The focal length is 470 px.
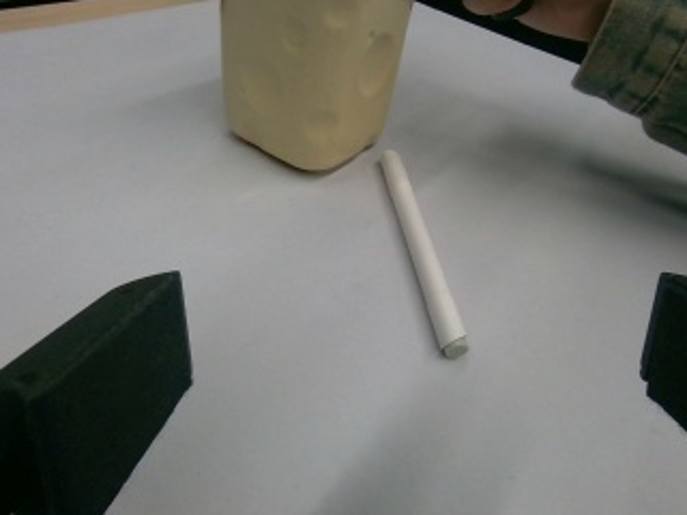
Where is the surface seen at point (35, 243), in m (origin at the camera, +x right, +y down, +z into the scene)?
(-0.135, -0.006, 0.212)

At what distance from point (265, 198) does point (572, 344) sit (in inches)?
6.83

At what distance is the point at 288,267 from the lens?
22.4 centimetres

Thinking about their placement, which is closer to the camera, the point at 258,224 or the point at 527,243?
the point at 258,224

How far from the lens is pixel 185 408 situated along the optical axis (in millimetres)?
169

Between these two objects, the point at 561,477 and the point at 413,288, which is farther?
the point at 413,288

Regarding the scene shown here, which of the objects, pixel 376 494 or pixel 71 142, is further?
pixel 71 142

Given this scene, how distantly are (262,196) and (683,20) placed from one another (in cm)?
25.0

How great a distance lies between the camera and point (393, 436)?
17.2 cm

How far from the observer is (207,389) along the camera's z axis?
0.574ft

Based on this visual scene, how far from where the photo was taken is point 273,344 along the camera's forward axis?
0.193 m

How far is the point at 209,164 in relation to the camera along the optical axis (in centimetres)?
27.2

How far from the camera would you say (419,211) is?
0.826ft

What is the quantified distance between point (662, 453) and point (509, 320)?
8.1 centimetres

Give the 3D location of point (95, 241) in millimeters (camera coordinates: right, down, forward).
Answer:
(-112, -7, 218)

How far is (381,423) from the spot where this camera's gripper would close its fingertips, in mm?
83

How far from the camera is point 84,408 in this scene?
6.4cm

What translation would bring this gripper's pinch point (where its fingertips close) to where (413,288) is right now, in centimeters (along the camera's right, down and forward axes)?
(1.7, 0.8, 11.3)

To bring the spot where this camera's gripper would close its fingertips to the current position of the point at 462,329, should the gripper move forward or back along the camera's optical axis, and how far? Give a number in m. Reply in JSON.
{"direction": "forward", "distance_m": 0.084}

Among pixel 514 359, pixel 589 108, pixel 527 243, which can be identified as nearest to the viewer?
pixel 514 359

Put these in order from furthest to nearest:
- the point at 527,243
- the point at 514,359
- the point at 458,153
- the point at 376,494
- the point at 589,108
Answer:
1. the point at 589,108
2. the point at 458,153
3. the point at 527,243
4. the point at 514,359
5. the point at 376,494

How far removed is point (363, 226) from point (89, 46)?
261 mm

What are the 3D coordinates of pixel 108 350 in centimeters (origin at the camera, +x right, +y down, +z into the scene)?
(-3.3, 1.3, 6.9)

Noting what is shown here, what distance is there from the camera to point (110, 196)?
0.240 m

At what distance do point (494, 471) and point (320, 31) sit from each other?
199 mm

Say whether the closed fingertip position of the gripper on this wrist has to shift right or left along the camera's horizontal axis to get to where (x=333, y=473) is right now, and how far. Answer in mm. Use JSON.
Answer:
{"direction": "left", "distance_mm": 20}

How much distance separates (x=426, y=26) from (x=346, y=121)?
1.063ft
